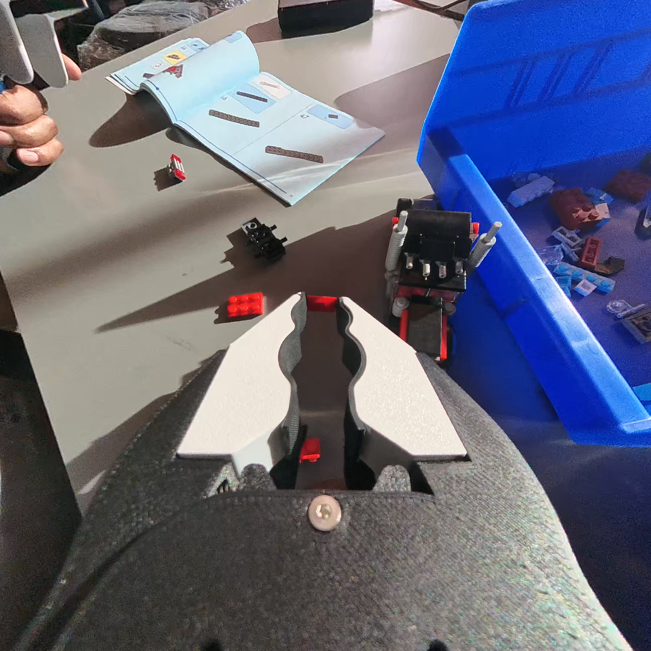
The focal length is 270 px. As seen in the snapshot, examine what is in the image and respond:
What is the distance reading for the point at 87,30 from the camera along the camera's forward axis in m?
2.33

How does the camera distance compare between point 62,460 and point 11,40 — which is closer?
point 62,460

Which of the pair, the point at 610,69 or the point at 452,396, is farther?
the point at 610,69

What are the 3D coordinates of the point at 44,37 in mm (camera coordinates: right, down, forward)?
(-243, -249, 236)

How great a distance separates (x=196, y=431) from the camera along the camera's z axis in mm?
68

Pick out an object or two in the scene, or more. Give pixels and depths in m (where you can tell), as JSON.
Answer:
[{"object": "small red plate", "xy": [320, 303], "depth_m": 0.145}, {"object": "small red-and-grey assembly", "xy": [176, 167], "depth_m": 0.257}, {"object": "blue bin", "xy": [493, 247]}, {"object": "black-and-red lego truck", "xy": [430, 267], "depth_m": 0.137}]

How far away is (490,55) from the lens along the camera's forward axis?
158mm

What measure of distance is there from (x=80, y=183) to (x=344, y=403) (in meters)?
0.34

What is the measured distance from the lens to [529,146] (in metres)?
0.21

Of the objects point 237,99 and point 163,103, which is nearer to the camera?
point 163,103

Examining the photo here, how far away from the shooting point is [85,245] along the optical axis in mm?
234

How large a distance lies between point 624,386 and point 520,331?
0.135 feet

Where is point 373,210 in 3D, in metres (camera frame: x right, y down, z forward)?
(0.039, -0.094, 0.224)

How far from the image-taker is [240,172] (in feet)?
0.85

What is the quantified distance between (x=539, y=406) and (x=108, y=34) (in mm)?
1213

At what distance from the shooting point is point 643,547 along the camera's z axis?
0.401 feet

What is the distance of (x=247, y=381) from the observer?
83 mm

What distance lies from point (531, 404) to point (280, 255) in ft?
0.61
